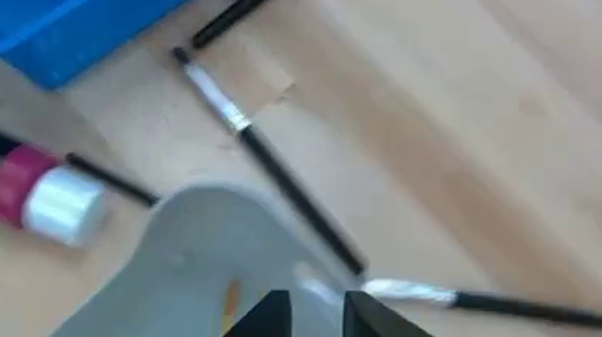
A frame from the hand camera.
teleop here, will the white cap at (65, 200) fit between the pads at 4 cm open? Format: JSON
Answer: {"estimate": true}
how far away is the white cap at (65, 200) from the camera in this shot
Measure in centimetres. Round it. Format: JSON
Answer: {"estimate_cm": 19}
